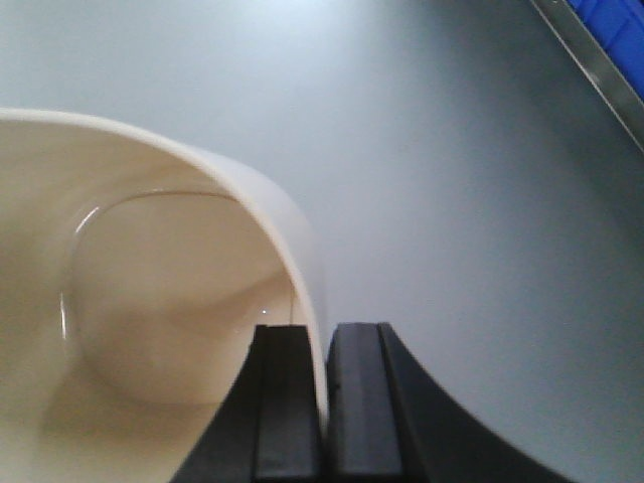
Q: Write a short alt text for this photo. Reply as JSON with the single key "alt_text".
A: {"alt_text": "Close-up of dark gripper fingers at the rim of a glossy, rounded container on a smooth surface"}
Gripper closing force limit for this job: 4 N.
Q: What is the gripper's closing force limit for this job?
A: The closing force limit for this job is 4 N.
Q: what depth is the glossy cream-white plastic bin at pixel column 171, row 292 at
A: 19.0 centimeters, roughly.
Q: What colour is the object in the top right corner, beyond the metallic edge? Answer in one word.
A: Blue
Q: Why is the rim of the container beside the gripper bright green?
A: The rim isn't bright green; it is a pale cream-white.
